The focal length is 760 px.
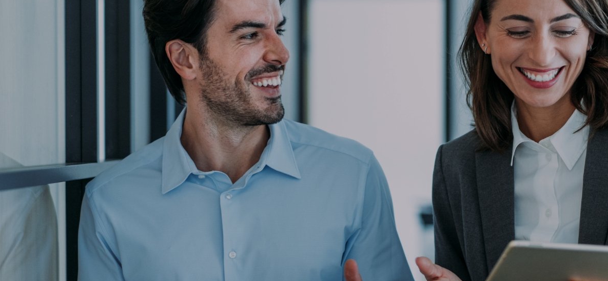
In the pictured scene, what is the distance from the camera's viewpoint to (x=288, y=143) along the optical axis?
158cm

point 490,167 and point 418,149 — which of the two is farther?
point 418,149

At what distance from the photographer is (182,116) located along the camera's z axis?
66.3 inches

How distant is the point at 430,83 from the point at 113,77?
15.9 ft

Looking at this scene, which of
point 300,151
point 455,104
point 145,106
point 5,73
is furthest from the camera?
point 455,104

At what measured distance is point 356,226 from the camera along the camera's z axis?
1529 millimetres

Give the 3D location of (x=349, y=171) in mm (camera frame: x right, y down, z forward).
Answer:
(93, 63, 1553)

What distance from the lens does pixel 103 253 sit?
1511 millimetres

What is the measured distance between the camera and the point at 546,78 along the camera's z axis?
1.35 metres

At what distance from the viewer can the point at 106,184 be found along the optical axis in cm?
154

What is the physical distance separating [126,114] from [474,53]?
0.92m

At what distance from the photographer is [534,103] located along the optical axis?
4.49 feet

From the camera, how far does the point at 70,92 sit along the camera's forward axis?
1704 mm

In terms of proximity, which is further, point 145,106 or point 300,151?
point 145,106

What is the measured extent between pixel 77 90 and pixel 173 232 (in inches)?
18.3

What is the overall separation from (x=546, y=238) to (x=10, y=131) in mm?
962

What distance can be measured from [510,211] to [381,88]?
5.29m

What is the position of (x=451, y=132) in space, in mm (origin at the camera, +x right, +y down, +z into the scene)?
(1287, -74, 6524)

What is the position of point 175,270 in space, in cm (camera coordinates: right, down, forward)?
(-24, 25, 147)

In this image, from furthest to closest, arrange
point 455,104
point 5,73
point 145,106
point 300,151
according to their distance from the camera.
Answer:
1. point 455,104
2. point 145,106
3. point 300,151
4. point 5,73

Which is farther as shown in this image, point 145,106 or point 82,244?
point 145,106

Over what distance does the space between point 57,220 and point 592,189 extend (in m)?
1.06

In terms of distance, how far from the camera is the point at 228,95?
1.58 metres
